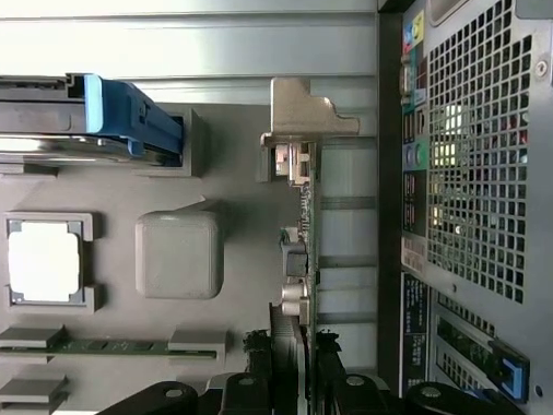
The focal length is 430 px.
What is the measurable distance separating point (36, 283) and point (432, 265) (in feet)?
0.774

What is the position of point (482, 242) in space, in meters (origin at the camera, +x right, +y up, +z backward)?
(0.085, -0.015, -0.179)

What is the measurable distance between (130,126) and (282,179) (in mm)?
151

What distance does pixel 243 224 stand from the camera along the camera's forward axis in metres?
0.283

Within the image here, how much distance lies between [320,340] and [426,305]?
0.513ft

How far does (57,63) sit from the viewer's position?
0.915 ft

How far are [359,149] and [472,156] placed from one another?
10.5cm

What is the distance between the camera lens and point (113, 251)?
27.9cm

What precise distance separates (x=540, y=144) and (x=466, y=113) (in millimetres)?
56

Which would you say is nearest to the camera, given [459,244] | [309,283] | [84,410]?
[309,283]

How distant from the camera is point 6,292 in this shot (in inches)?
10.37

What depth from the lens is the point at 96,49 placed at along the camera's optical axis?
0.279 metres

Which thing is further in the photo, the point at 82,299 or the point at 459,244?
the point at 82,299

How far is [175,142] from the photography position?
0.222m

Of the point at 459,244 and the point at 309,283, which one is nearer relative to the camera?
the point at 309,283

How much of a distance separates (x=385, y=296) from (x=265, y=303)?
0.259ft

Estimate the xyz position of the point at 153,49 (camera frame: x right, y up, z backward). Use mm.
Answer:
(-80, 102, -280)

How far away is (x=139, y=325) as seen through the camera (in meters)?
0.283

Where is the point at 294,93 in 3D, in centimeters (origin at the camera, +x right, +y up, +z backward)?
(0.5, 3.4, -13.1)

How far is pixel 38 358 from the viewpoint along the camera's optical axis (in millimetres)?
255

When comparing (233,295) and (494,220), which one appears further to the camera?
(233,295)

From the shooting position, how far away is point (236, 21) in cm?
28.0

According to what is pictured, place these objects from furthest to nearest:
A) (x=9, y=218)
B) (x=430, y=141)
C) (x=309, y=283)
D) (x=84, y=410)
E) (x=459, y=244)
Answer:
1. (x=84, y=410)
2. (x=9, y=218)
3. (x=430, y=141)
4. (x=459, y=244)
5. (x=309, y=283)
